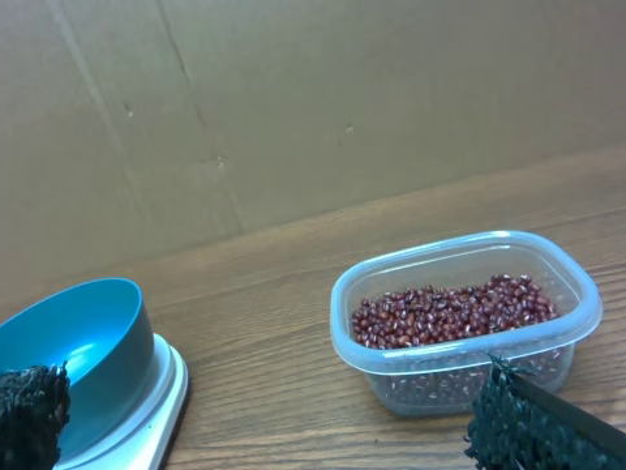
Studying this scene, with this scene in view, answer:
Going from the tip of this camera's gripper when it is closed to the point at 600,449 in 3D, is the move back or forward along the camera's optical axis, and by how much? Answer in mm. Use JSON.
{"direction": "back", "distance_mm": 29}

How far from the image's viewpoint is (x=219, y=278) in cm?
54.3

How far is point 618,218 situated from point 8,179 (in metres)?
0.801

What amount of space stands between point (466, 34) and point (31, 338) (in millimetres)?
583

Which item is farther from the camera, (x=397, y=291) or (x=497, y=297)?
(x=397, y=291)

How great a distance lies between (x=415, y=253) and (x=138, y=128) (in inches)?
17.45

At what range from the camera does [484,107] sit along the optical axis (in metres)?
0.567

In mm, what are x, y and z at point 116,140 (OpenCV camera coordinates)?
(-287, -138, 594)

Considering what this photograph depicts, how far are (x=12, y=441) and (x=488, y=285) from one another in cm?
32.2

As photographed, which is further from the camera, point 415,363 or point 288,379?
point 288,379

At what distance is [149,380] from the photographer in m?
0.325

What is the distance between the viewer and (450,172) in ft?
1.988

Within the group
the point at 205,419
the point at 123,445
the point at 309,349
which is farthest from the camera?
the point at 309,349

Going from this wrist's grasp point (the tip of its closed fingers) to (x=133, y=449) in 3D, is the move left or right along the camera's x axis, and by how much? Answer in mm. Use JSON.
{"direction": "left", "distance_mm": 125}

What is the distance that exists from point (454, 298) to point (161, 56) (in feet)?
1.546

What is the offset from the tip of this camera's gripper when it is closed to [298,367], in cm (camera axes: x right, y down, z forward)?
(-0.5, 8.0, 27.1)

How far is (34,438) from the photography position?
7.7 cm

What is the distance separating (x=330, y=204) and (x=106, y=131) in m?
0.344

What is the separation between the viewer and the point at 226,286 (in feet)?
1.712

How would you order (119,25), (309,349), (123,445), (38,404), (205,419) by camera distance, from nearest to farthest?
(38,404)
(123,445)
(205,419)
(309,349)
(119,25)

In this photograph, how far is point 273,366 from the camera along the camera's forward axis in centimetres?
37.5

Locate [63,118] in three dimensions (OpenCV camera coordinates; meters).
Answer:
(-0.362, -0.169, 0.580)

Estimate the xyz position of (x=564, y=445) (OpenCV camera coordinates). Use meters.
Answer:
(0.041, 0.035, 0.073)

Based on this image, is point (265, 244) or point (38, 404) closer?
point (38, 404)

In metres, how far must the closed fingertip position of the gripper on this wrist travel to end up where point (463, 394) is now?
0.208

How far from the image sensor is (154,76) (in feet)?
1.822

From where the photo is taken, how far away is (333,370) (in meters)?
0.352
